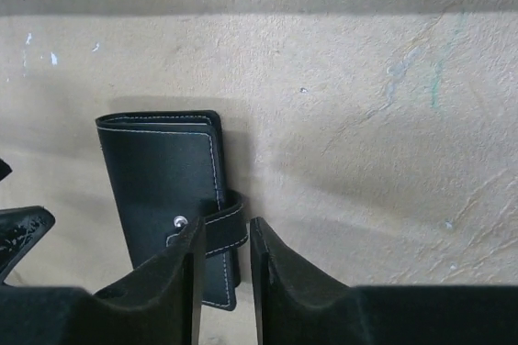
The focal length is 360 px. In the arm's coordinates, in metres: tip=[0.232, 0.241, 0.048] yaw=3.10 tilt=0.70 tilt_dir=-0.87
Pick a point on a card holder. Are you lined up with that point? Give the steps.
Card holder: pixel (163, 157)
Spot straight below the gripper: (264, 192)
Error right in the image ≈ -0.046 m
Error up in the image ≈ 0.017 m
Image right, in the arm's axes = (cos(yaw), sin(yaw)) = (cos(3.10), sin(3.10)) = (-0.999, 0.042)
Image up, in the arm's axes = (-sin(yaw), cos(yaw)) = (-0.042, -0.999)
Move = error right · image right + error up · image up = -0.046 · (-0.999, 0.042) + 0.017 · (-0.042, -0.999) = (0.045, -0.019) m
Target = tip + move = (0.232, 0.241) + (0.045, -0.019) = (0.277, 0.222) m
Length of the move = √(0.045² + (-0.019)²) = 0.049 m
Lined up (within 0.02 m)? 0.049 ≥ 0.02, so no
